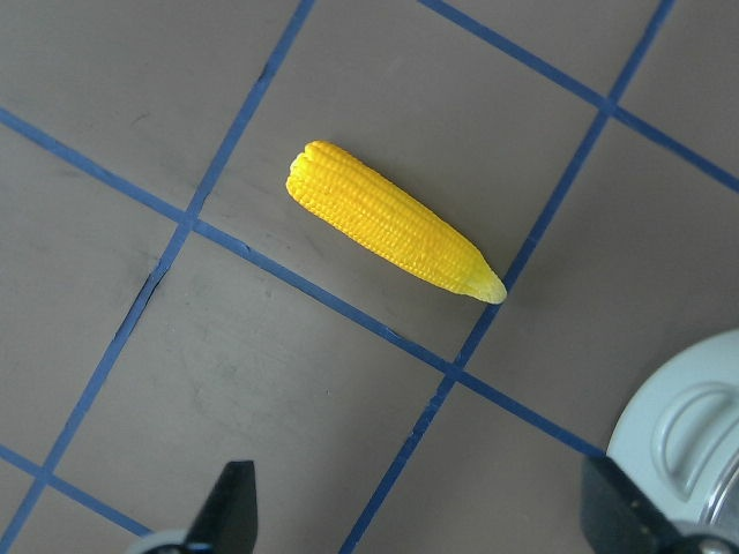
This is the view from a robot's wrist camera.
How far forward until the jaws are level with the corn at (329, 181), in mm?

219mm

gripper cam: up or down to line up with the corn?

up

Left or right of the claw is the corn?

left

